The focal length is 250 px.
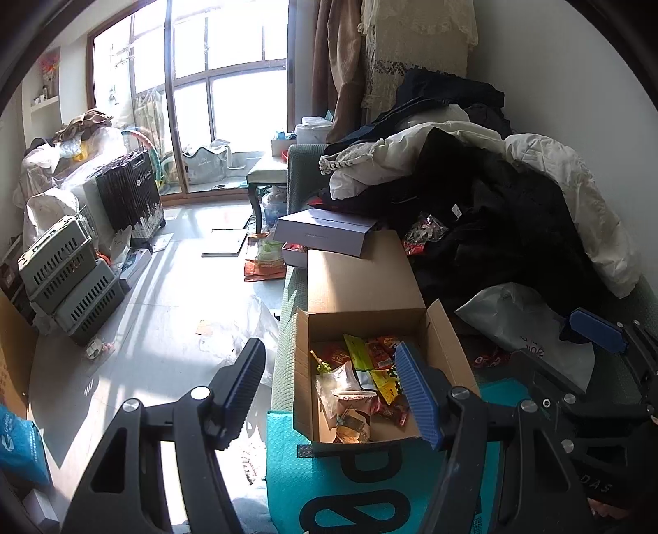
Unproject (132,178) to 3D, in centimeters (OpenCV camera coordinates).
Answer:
(-119.6, -61.0, 110.4)

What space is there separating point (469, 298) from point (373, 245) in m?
0.25

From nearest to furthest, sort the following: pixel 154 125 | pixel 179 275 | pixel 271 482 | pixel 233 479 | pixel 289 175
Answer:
pixel 271 482, pixel 233 479, pixel 289 175, pixel 179 275, pixel 154 125

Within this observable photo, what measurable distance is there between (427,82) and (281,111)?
1.99 metres

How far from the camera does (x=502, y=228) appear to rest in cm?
37.8

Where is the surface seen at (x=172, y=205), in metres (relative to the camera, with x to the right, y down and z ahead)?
(-1.384, -0.642, 1.863)

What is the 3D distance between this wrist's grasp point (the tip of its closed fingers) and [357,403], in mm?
280

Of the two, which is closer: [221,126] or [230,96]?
[230,96]

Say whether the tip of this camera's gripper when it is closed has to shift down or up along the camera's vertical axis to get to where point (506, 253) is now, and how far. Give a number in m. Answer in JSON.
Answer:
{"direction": "up", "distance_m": 0.079}

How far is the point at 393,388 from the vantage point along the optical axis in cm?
39.9

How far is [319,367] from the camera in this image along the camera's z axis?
0.44 meters

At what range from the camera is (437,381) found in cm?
8.3

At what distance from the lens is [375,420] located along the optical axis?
0.38 meters

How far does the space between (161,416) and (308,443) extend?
36.5 centimetres

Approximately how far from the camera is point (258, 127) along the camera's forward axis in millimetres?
2291

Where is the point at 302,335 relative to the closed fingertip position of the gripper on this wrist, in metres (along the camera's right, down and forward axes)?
(-0.041, 0.058, 0.269)

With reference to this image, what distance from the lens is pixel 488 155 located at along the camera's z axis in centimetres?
42.9

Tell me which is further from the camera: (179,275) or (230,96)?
(230,96)

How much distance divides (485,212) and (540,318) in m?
0.30

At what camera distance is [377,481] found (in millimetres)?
296

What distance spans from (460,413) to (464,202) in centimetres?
50.1

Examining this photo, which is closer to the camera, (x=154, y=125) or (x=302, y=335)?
(x=302, y=335)

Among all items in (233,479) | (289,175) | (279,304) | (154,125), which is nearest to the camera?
(233,479)

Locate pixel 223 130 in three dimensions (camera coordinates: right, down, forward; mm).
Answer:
(-1155, -1634, 2275)

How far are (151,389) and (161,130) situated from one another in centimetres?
274.5

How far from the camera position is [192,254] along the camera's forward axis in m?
1.37

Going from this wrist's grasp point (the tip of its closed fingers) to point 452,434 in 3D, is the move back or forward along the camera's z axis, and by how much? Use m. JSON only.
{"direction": "back", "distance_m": 0.071}
